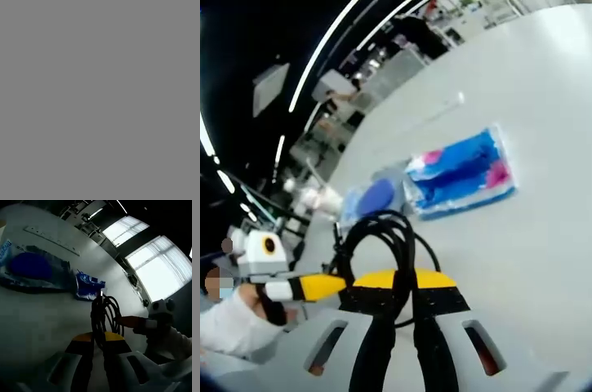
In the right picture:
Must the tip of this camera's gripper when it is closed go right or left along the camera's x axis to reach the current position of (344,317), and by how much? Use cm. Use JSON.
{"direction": "left", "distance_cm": 3.5}

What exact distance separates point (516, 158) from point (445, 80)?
1.298 feet

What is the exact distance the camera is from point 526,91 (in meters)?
0.17

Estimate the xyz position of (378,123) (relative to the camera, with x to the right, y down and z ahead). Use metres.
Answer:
(-0.077, -0.316, 0.699)

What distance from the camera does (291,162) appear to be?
14.213 ft

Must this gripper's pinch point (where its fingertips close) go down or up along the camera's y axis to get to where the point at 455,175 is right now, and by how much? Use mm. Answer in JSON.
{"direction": "up", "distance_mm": 76}

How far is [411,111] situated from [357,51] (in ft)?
11.05

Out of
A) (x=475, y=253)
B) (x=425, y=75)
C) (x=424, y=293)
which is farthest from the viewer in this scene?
(x=425, y=75)

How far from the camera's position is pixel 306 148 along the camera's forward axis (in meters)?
4.38

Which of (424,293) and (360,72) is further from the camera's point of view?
(360,72)

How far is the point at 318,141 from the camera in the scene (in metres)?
4.40

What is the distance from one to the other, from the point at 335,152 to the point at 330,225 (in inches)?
174.53

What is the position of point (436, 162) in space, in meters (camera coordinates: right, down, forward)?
(0.058, -0.048, 0.239)

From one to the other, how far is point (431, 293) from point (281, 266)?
9.29 inches

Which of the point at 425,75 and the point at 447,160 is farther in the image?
the point at 425,75

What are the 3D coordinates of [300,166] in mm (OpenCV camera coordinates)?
(-2821, -856, 4472)

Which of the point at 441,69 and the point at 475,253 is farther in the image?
the point at 441,69

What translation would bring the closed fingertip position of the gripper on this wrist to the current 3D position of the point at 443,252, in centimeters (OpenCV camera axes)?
(3.6, 0.9, 4.6)

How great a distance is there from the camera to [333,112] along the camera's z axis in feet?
10.02

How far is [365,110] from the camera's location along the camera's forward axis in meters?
2.85

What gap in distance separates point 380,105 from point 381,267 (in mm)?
950

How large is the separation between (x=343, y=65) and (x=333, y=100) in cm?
80.6

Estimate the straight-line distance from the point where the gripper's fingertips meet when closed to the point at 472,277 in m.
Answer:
0.06

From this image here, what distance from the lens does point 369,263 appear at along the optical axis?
10.24 inches

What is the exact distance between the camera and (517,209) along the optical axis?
0.13 metres

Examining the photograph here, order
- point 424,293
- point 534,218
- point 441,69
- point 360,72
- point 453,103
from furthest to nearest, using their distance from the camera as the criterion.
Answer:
point 360,72 > point 441,69 > point 453,103 > point 534,218 > point 424,293

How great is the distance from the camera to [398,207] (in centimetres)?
26.2
